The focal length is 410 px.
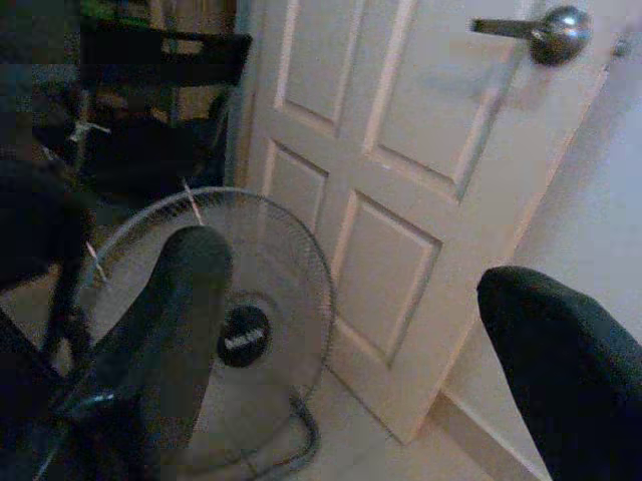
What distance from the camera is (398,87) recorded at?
0.70 meters

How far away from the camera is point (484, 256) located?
65.1 cm

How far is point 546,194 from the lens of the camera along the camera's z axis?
66.9cm

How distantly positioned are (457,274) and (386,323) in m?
0.21

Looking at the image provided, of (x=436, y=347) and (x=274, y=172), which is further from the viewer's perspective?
(x=274, y=172)

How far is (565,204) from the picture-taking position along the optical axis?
0.65m

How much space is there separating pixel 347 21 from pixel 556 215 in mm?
502

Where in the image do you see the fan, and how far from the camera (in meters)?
[241, 300], 0.630 meters

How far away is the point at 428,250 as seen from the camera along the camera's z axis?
0.73 meters

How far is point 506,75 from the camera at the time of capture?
56.7 centimetres

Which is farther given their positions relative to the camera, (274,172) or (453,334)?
(274,172)

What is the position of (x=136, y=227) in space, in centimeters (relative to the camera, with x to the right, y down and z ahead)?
(-24.7, -1.5, 53.8)

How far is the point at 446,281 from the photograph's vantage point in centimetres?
71.4

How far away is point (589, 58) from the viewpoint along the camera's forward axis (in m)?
0.49

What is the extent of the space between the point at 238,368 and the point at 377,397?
1.319ft

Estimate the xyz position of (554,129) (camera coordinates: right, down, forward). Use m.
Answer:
(0.302, -0.145, 0.538)

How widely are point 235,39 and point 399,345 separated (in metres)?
0.73

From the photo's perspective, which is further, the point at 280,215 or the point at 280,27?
the point at 280,27
